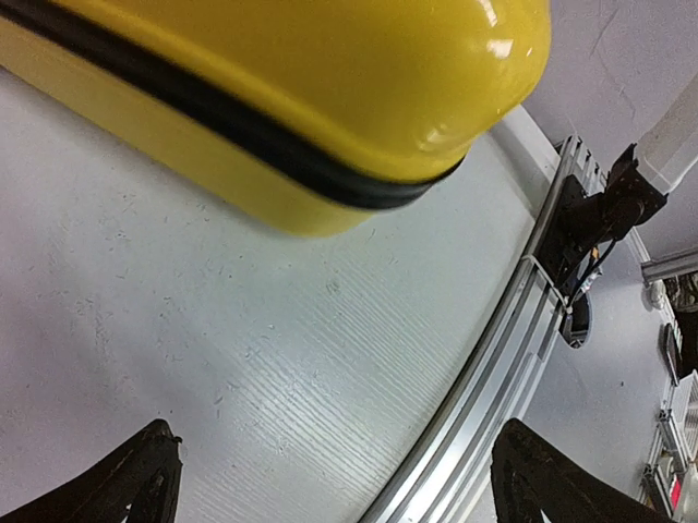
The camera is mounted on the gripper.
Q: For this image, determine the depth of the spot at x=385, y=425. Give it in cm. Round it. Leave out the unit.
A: 28
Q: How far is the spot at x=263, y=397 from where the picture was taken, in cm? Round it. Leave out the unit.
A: 25
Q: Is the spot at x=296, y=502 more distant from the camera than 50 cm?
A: no
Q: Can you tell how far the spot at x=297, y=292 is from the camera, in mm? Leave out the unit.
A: 277
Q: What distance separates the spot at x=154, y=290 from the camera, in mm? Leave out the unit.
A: 233
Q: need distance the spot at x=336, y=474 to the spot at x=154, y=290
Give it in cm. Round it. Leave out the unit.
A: 19
